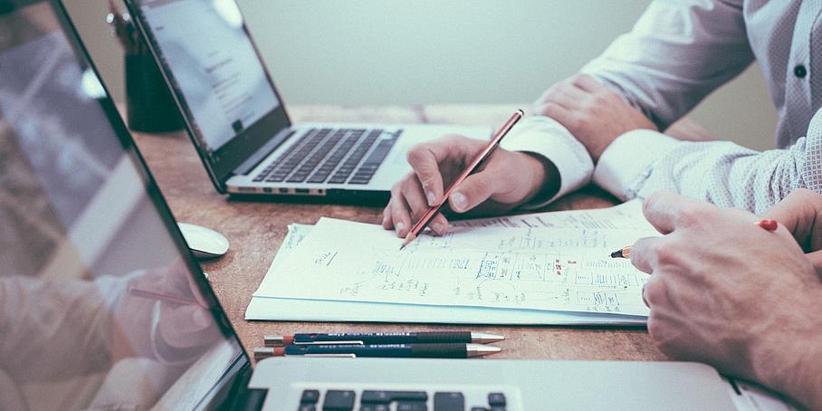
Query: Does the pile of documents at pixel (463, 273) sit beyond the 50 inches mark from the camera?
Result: No.
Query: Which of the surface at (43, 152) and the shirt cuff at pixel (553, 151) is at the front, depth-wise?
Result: The surface at (43, 152).
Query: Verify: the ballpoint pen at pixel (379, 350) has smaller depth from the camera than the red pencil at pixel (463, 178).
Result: Yes.
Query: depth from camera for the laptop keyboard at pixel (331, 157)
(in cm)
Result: Roughly 81.1 centimetres.
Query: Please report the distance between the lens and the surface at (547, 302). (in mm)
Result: Roughly 533 millimetres.
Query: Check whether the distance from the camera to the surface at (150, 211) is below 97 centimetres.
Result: Yes.
